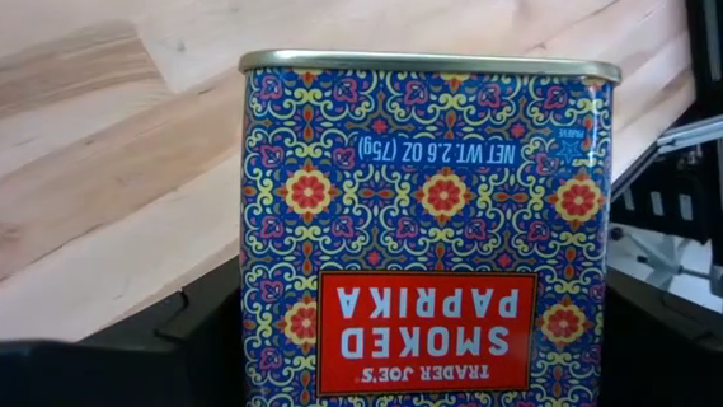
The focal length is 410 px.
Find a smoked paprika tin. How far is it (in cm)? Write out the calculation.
Location: (425, 192)
Opposite edges: (241, 227), (605, 231)
Span in the image = √((605 - 241)² + (231 - 227)²) = 364 px
True span ≈ 6.1 cm
Distance = focal length · true span / span in the image = 410 · 6.1 / 364 = 6.9 cm
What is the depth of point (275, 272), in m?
0.067
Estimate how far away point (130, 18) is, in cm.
20.2
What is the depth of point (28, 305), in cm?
19.5
